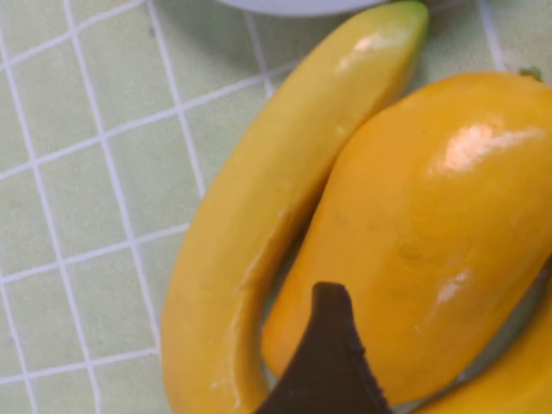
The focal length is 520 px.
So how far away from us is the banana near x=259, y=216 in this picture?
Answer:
19.6 cm
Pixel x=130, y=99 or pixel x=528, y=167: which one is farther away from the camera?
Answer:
Pixel x=130, y=99
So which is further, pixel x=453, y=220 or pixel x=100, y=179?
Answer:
Pixel x=100, y=179
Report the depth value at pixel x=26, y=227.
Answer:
28.9 cm
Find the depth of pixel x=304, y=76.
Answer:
18.9 cm
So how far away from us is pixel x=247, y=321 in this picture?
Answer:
20.7 cm
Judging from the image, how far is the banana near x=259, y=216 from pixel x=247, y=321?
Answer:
4.4 cm
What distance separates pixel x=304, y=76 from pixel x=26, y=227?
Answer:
18.7 cm
